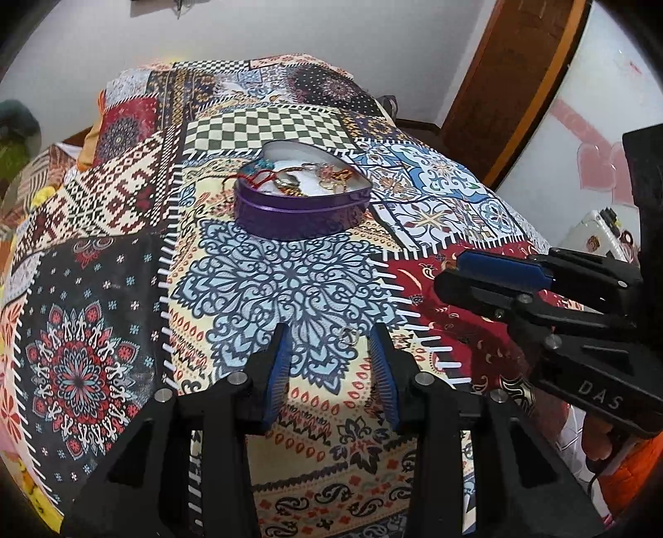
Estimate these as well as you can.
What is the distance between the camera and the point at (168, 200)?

Close to 0.182 metres.

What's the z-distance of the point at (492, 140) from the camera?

Roughly 1.407 metres.

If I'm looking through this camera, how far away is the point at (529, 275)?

About 0.108 metres from the camera.

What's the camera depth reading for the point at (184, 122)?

Roughly 0.234 metres.

